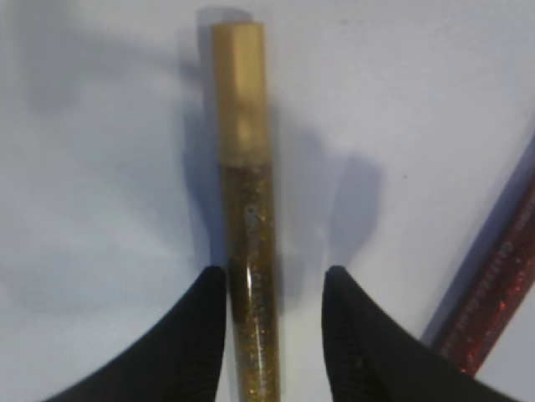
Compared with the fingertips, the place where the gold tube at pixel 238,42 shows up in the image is higher.
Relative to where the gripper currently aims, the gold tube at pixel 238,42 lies 0.009 m left and 0.070 m up.
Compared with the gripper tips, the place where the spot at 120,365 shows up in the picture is lower.
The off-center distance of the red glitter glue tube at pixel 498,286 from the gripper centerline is 0.068 m right.
